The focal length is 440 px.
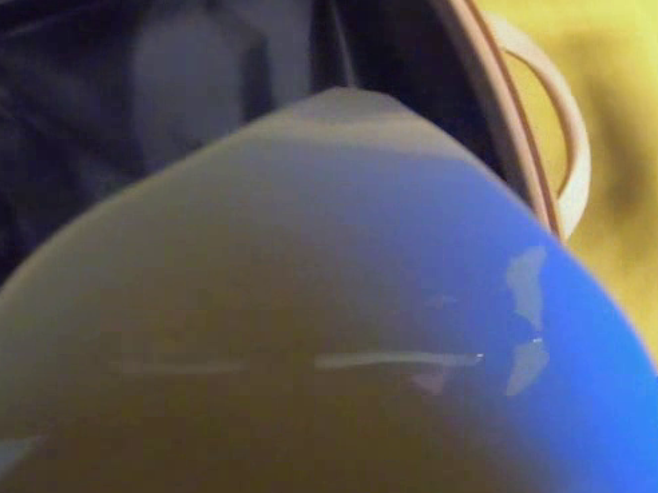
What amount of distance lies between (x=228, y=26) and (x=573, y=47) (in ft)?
0.892

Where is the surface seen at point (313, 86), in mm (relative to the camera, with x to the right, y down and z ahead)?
(-6, -85, 191)

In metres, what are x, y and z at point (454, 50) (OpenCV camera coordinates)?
(0.049, -0.083, 0.144)

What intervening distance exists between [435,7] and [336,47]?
62 mm

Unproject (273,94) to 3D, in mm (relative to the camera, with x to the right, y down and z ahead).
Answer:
(-24, -79, 186)

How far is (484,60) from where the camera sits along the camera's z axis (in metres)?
0.138

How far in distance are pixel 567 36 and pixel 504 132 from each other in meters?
0.233

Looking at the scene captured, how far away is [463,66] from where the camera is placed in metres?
0.145

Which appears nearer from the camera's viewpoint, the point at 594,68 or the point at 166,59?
the point at 166,59

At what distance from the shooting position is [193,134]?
178mm

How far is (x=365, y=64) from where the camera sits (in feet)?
0.614

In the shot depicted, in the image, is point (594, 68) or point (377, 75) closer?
point (377, 75)

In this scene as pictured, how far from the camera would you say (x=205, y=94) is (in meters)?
0.177

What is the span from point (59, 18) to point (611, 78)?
0.395 metres

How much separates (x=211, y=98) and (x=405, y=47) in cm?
8.9

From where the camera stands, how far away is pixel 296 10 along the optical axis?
18.3 cm

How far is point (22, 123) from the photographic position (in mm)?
149

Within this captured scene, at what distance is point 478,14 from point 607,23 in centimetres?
30.2

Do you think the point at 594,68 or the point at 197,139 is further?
the point at 594,68

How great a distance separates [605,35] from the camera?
0.288 m

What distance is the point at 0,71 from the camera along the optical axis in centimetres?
14.0
